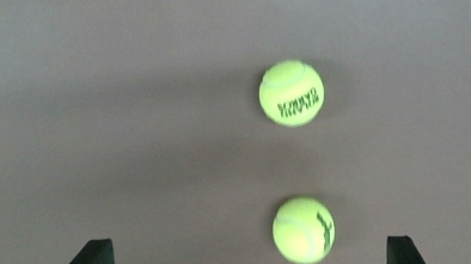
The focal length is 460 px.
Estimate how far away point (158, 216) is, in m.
0.54
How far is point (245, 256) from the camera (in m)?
0.55
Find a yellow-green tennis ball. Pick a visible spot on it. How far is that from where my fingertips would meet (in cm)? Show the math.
Where the fingertips would meet: at (250, 245), depth ≈ 16.4 cm
Yellow-green tennis ball: at (304, 225), depth ≈ 48.6 cm
Forward = object depth − fingertip depth = 48.6 − 16.4 = 32.2 cm
Right of the fingertips ≈ 3.5 cm
Down from the fingertips ≈ 9.6 cm
Straight-line distance = √(forward² + right² + down²) = √(32.2² + 3.5² + 9.6²) = 33.8 cm
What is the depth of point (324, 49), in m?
0.52
